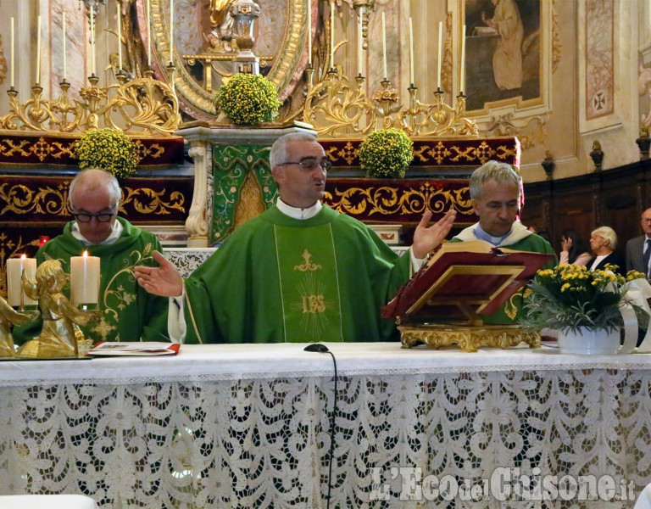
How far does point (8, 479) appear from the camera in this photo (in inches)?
102

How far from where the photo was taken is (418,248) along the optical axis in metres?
3.85

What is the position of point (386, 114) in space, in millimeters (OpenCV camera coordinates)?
(436, -1003, 6512)

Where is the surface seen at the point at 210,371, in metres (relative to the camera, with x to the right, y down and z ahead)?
(-0.34, 0.34, 2.68)

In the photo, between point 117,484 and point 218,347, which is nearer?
point 117,484

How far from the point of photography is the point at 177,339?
3.80 m

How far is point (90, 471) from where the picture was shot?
2.62 metres

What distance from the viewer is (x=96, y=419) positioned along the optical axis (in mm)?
2729

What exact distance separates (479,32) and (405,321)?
33.0 feet

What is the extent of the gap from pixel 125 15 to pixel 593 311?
8009mm

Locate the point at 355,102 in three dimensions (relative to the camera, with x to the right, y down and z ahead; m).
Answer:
(0.22, -1.11, 6.59)

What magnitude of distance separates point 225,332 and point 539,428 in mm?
1680

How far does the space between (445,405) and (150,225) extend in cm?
343

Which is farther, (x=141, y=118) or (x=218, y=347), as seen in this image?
(x=141, y=118)

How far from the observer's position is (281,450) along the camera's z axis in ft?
8.93

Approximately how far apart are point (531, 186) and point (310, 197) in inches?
334

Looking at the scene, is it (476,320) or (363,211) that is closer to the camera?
(476,320)

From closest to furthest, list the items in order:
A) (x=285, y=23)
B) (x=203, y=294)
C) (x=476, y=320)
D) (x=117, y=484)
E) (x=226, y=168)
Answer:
1. (x=117, y=484)
2. (x=476, y=320)
3. (x=203, y=294)
4. (x=226, y=168)
5. (x=285, y=23)

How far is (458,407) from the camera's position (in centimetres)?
280

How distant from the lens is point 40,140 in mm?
5875

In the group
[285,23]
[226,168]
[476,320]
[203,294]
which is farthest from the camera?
[285,23]

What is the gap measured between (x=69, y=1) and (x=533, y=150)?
6327 millimetres

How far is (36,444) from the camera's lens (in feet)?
8.56
